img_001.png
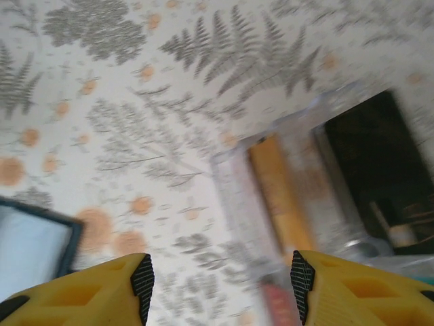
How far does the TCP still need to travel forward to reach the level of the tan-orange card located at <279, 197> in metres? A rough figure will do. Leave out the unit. 0.08
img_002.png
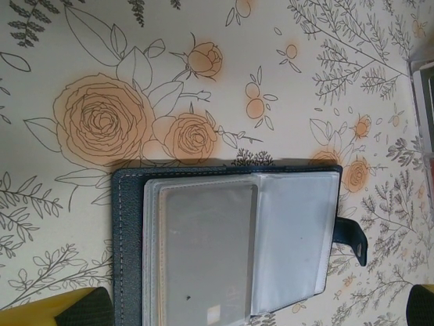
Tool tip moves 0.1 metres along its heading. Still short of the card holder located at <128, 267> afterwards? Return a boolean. false
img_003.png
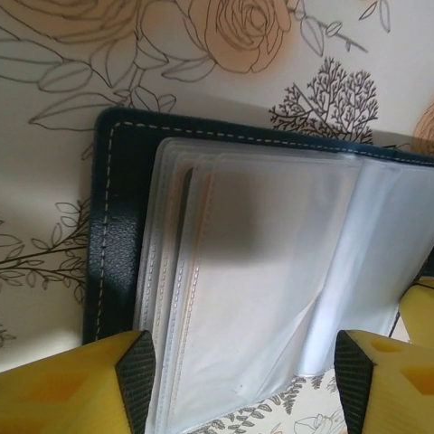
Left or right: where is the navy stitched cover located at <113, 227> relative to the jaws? left
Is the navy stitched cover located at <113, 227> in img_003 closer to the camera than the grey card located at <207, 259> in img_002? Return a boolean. true
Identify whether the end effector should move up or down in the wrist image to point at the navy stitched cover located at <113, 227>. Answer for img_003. up
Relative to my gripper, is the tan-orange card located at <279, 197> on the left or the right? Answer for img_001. right
